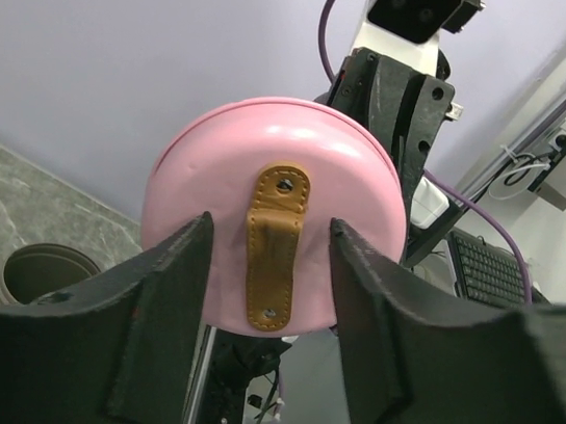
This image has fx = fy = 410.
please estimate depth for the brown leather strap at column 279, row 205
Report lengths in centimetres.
13.5
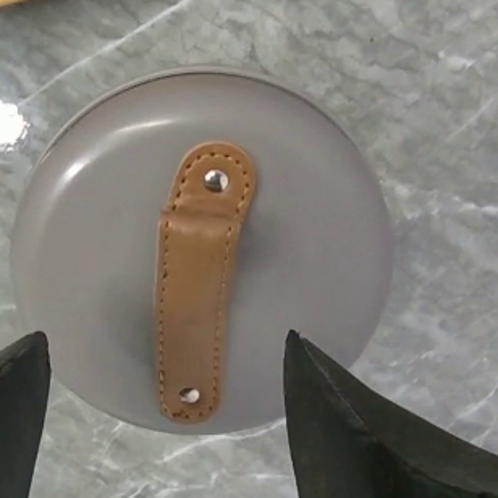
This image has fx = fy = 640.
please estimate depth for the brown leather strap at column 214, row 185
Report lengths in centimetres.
15.7
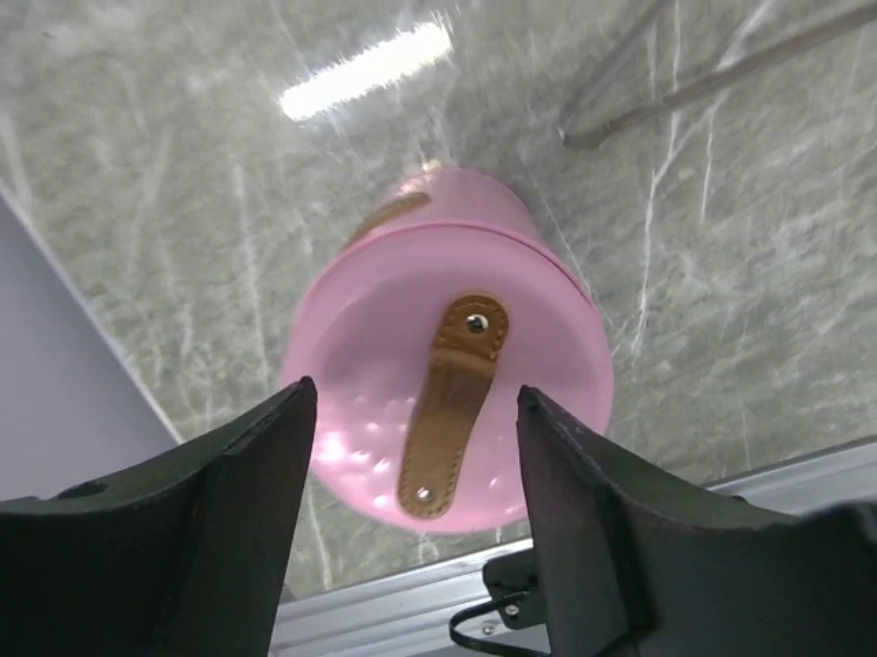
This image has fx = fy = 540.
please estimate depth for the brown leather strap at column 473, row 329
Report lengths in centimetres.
15.2
